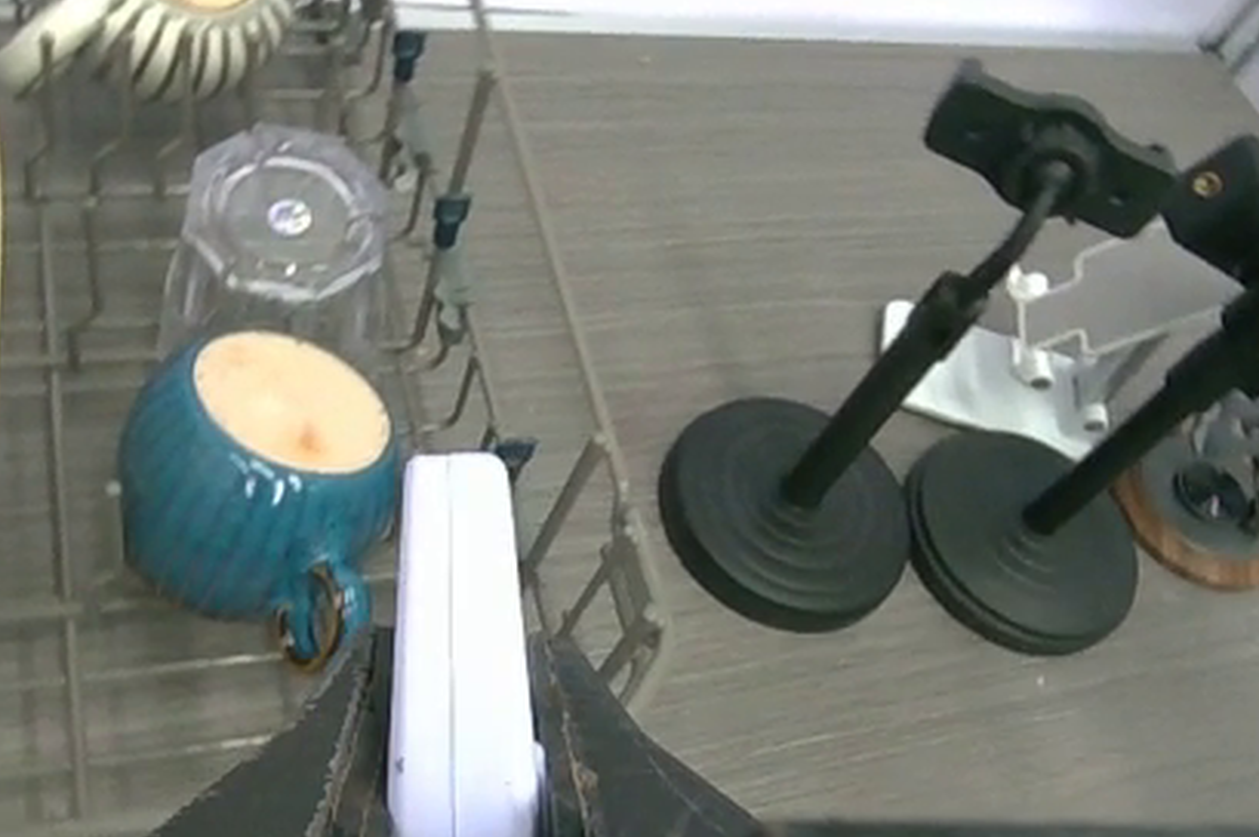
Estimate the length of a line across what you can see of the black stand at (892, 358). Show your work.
Physical size ≈ 22.4 cm
Endpoints: (722, 603), (1073, 101)
Apparent size = √((1073 - 722)² + (603 - 101)²) = 613 px
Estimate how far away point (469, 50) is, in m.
0.643
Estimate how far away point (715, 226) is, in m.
0.614
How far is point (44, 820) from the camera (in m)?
0.395
